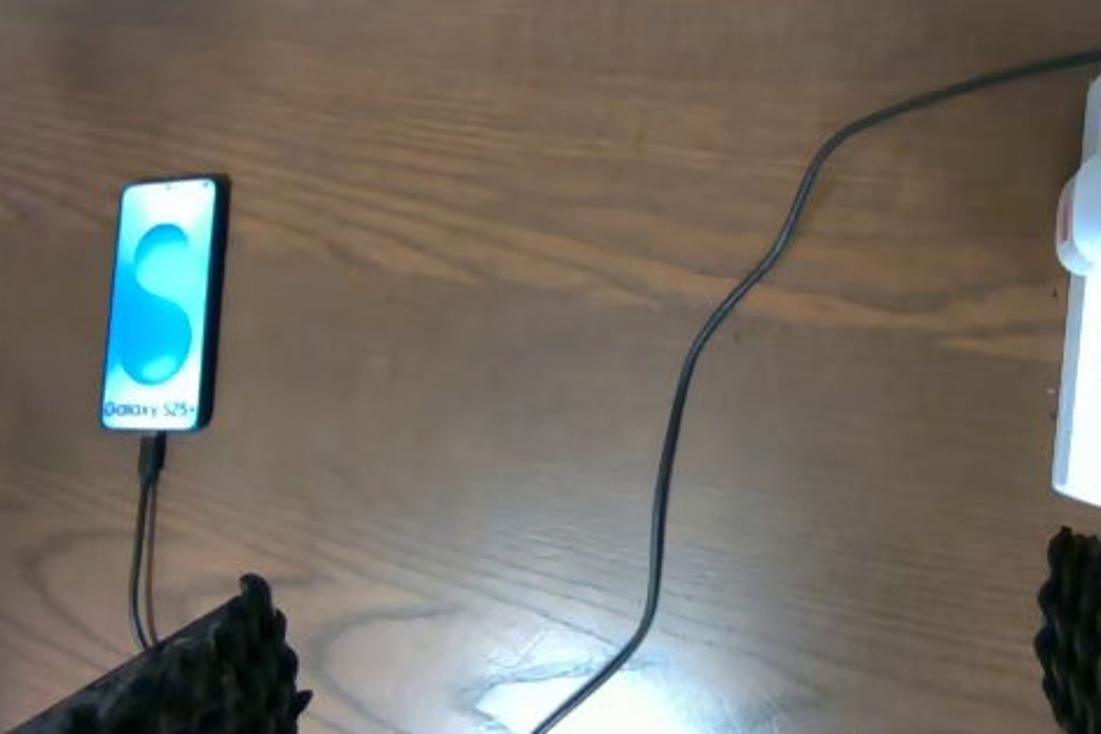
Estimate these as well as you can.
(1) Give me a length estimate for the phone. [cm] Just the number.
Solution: 15.6
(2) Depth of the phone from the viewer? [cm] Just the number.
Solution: 46.7
